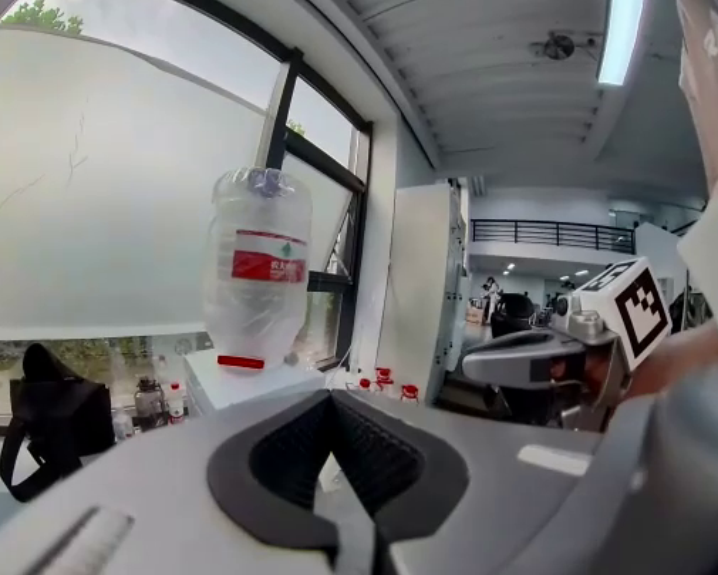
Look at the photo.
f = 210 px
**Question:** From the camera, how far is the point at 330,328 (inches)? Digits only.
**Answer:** 71.7

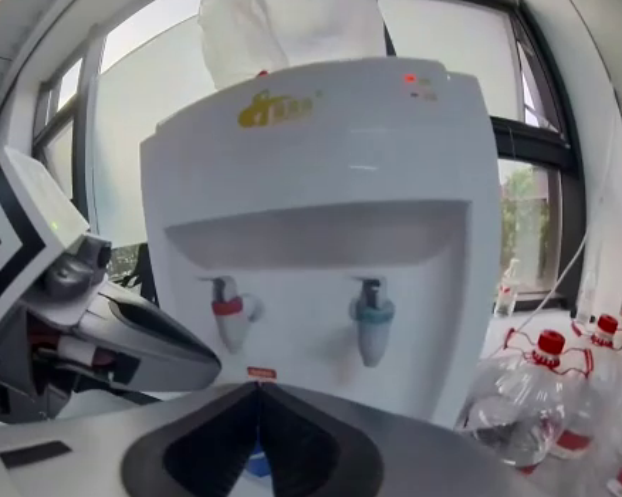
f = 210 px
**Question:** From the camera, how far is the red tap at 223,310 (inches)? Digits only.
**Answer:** 6.1

